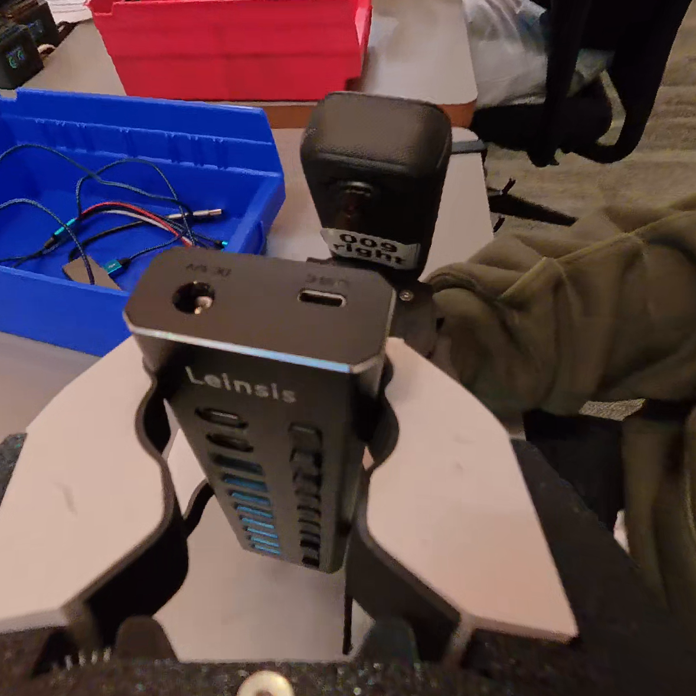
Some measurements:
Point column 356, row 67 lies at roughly fifty-four centimetres from the camera.
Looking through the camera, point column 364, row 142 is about fifteen centimetres away.
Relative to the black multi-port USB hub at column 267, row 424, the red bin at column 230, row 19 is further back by thirty-nine centimetres.
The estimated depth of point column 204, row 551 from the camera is twenty-seven centimetres.
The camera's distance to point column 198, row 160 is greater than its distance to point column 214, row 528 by fourteen centimetres.
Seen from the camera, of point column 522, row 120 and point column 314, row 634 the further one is point column 522, row 120.
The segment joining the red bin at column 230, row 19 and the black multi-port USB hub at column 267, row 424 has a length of fifty-four centimetres.
